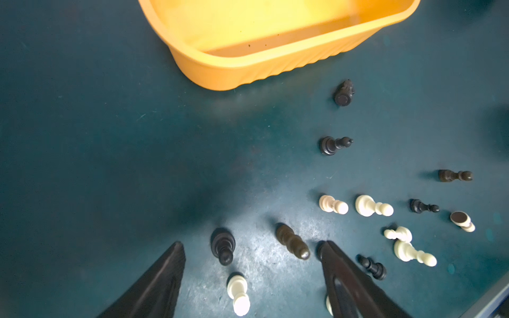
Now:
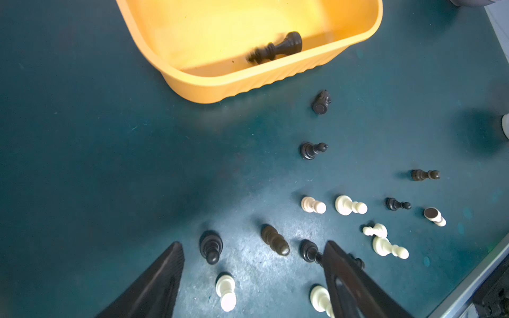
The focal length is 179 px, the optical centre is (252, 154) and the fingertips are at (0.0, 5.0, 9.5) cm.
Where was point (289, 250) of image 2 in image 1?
[309, 253]
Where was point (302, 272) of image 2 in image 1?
[318, 275]
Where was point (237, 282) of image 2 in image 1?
[249, 283]
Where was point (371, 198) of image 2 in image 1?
[394, 199]
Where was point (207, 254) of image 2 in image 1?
[220, 254]
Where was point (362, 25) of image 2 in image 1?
[397, 5]
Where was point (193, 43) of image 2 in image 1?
[207, 23]
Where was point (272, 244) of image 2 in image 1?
[289, 245]
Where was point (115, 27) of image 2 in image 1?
[124, 3]
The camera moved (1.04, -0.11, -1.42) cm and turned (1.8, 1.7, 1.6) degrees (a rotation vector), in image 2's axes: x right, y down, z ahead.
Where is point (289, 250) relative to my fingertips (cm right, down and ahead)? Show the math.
Match in image 1: (309, 253)
Lens distortion: small
With the camera's turn undone = (309, 253) rotated by (-1.8, -1.7, -1.6) degrees = (307, 258)
Disparity in x = 307 - 289 = 18 px
Pixels from centre = 307 - 252 = 55 px
Depth = (focal length * move right - pixels from centre * move ahead) / disparity = (179 * 1.04 - 55 * (-1.42)) / 18 = (186.16 - (-78.1)) / 18 = 264.26 / 18 = 14.7 cm
Right of the camera ~ 3.1 cm
Down from the camera ~ 7.3 cm
Offset = (right, down, depth) - fingertips = (3.1, 7.3, 14.7) - (0.0, 5.0, 9.5) = (3.1, 2.3, 5.2) cm
Would closing now pinch that exact spot? no
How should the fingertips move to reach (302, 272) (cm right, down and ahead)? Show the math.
Match in image 1: (318, 275)
Lens distortion: small
With the camera's turn undone = (318, 275) rotated by (-1.8, -1.7, -1.6) degrees = (317, 280)
Disparity in x = 317 - 302 = 15 px
Pixels from centre = 317 - 252 = 65 px
Depth = (focal length * move right - pixels from centre * move ahead) / disparity = (179 * 1.04 - 65 * (-1.42)) / 15 = (186.16 - (-92.3)) / 15 = 278.46 / 15 = 18.6 cm
Right of the camera ~ 5.2 cm
Down from the camera ~ 11.5 cm
Offset = (right, down, depth) - fingertips = (5.2, 11.5, 18.6) - (0.0, 5.0, 9.5) = (5.2, 6.5, 9.1) cm
Would closing now pinch that exact spot? no
